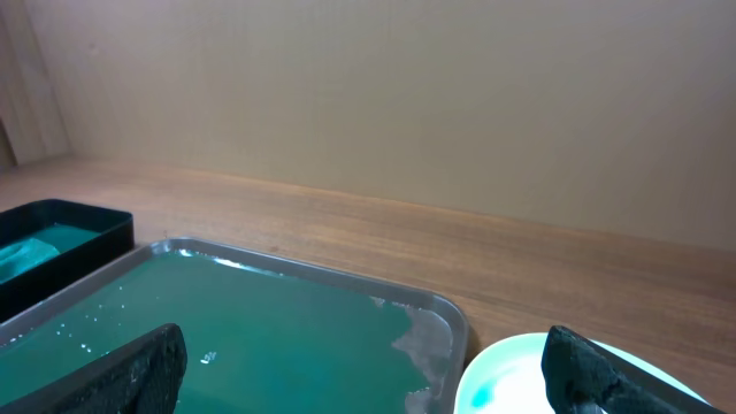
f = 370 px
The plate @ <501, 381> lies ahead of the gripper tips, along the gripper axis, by 139 millimetres.
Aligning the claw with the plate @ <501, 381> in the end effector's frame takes 108 millimetres to the right and 178 millimetres down.
